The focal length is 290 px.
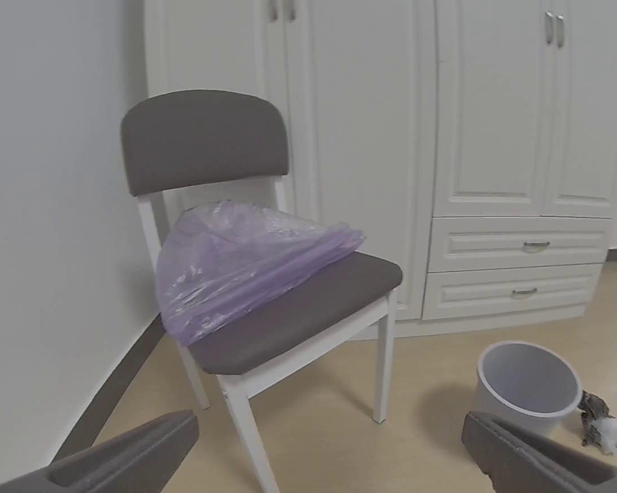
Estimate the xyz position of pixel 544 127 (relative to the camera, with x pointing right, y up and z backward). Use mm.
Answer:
(711, 382, -702)

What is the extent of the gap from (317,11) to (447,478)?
1.165m

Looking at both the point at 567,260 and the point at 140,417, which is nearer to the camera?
the point at 140,417

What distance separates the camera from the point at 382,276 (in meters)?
0.500

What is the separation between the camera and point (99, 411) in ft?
2.216

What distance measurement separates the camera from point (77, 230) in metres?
0.711

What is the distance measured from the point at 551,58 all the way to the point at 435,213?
24.60 inches

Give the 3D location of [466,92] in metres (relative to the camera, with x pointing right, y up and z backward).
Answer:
(0.427, 0.435, -0.694)

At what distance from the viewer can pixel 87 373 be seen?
675 millimetres

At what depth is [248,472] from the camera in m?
0.554

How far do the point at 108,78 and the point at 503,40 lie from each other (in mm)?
1216

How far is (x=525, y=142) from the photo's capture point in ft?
2.377

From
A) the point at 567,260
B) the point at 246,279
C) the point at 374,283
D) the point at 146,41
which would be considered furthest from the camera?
the point at 567,260

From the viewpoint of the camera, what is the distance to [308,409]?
72.5cm

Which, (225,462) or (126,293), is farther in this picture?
(126,293)

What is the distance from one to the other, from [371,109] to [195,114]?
0.437m

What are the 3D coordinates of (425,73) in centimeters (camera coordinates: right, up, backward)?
(30.3, 46.9, -68.7)

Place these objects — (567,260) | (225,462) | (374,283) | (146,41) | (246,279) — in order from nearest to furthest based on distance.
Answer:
(246,279)
(374,283)
(225,462)
(146,41)
(567,260)

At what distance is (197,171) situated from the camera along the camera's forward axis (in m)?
0.598

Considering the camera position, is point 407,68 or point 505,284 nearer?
point 407,68

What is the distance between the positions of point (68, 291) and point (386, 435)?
0.915 metres

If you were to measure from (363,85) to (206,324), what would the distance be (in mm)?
686

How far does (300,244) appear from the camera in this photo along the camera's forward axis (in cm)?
51.0
